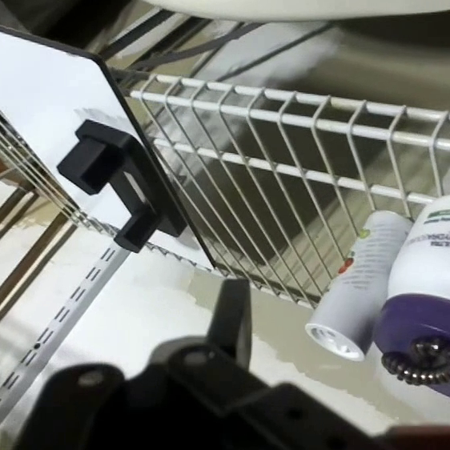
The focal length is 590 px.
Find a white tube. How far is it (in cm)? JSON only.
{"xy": [358, 285], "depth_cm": 35.5}
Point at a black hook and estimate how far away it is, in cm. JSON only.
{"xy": [93, 160], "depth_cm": 47.1}
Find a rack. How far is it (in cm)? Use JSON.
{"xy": [297, 119], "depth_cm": 35.9}
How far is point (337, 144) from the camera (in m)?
0.808
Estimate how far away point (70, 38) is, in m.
1.214
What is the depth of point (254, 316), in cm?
68.2
